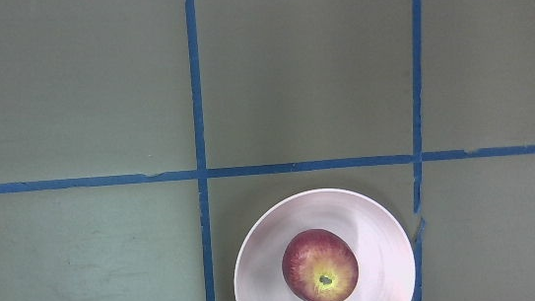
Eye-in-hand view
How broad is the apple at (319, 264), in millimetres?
75
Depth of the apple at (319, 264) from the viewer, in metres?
0.439
